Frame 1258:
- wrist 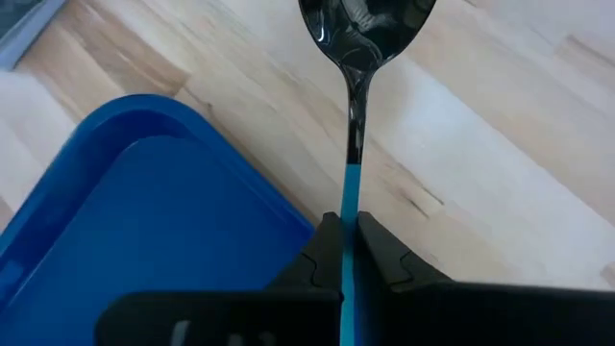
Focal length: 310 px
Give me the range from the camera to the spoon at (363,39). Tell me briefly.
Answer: Maybe 85 millimeters.
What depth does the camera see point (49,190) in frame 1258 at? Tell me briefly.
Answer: Roughly 204 millimeters from the viewpoint.
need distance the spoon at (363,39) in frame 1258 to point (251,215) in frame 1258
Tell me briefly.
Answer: Around 134 millimeters, point to point.
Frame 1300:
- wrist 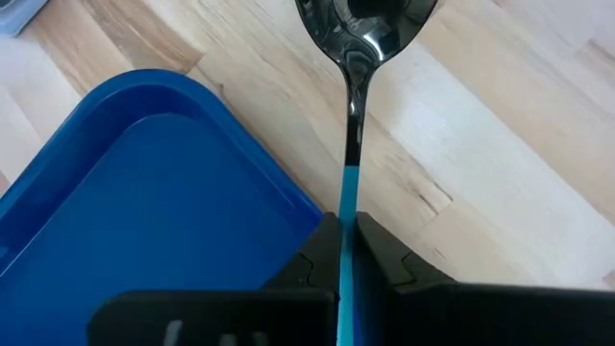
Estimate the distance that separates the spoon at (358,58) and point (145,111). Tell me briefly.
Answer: roughly 162 millimeters
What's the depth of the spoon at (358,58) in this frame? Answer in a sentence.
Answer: I'd estimate 99 millimeters.
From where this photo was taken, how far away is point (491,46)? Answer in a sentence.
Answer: I'd say 164 millimeters.
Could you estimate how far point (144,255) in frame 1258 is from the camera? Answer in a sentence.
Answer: The depth is 212 millimeters.
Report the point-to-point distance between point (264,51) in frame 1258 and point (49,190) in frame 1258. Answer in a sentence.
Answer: They're about 168 millimeters apart.
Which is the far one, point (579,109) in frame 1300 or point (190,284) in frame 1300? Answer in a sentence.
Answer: The more distant is point (190,284) in frame 1300.
